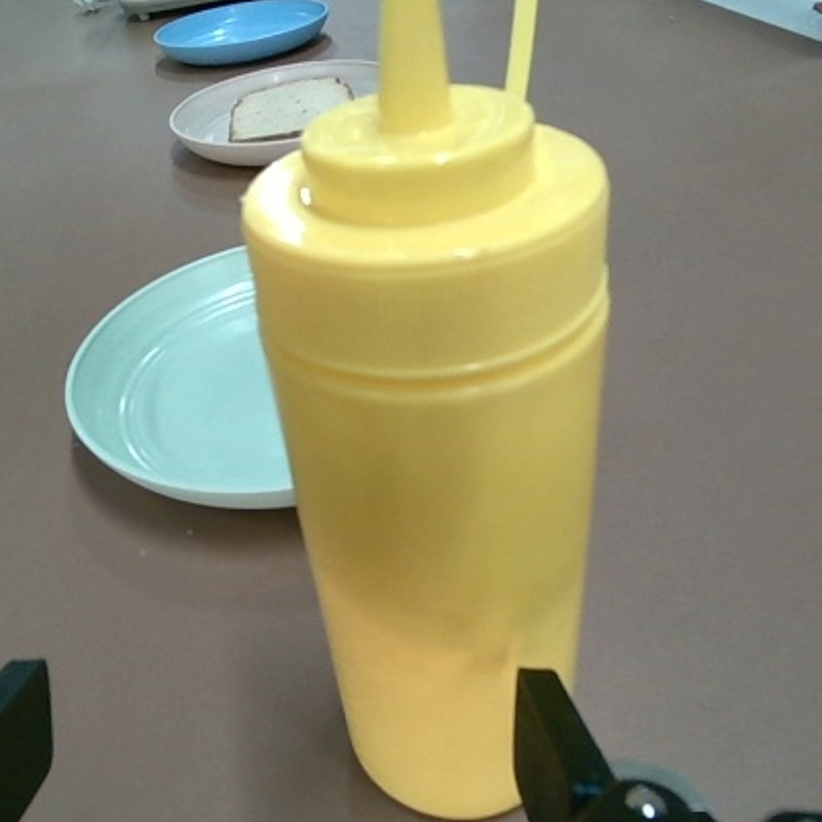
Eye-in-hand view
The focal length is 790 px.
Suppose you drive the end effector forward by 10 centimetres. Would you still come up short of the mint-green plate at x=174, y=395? yes
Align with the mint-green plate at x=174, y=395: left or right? left
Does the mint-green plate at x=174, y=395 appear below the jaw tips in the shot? no
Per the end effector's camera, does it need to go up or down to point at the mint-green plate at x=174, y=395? up
